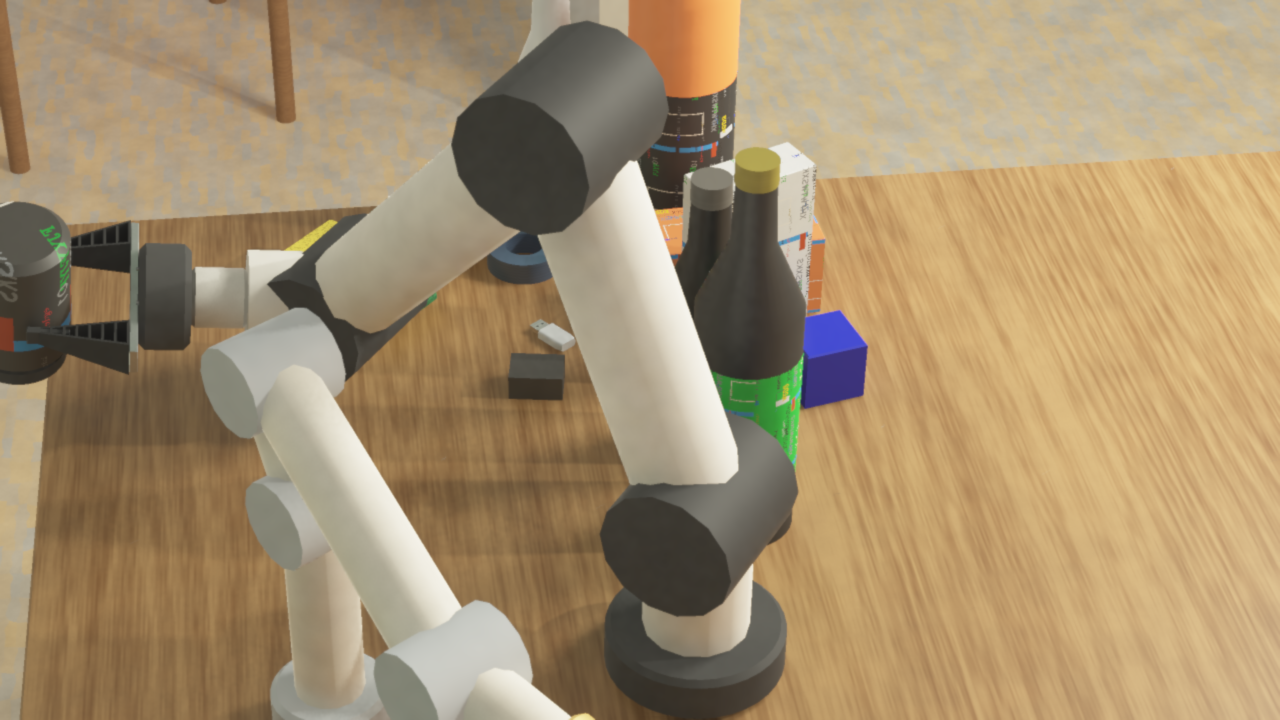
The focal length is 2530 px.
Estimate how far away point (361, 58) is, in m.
3.764
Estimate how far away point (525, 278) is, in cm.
205.1
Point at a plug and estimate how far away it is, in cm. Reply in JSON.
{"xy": [553, 335], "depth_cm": 198.4}
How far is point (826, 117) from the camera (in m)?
3.648
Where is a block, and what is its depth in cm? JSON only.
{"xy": [536, 376], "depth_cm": 192.0}
